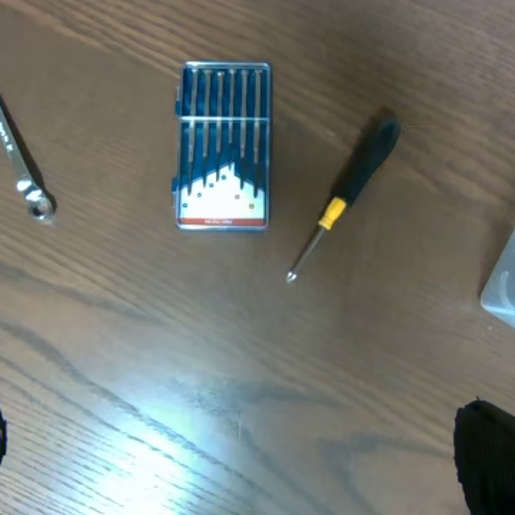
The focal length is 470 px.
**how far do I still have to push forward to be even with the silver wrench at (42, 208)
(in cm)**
27.3

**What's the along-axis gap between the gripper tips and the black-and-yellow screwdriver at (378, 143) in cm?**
29.8

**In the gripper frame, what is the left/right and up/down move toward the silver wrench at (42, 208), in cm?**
left: 14.8 / down: 5.3

